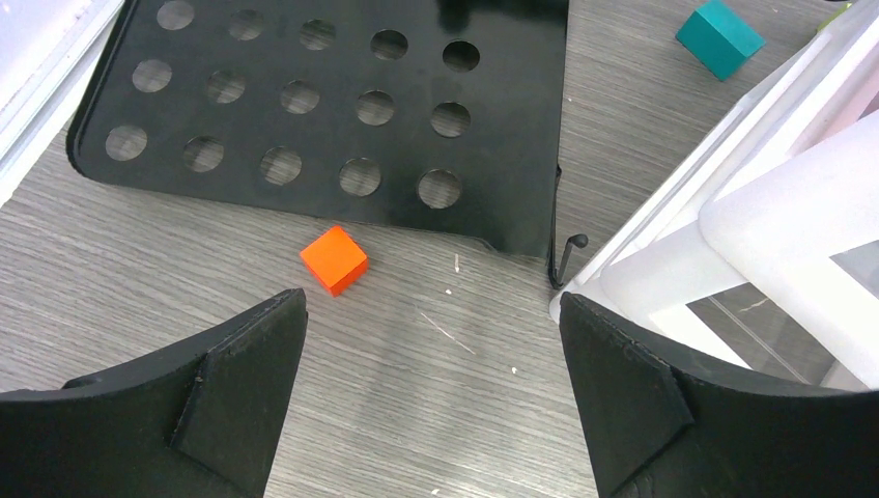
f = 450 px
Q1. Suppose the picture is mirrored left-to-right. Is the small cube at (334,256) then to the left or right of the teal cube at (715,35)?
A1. Right

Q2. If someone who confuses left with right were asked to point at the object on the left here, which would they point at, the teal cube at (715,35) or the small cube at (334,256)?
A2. The teal cube

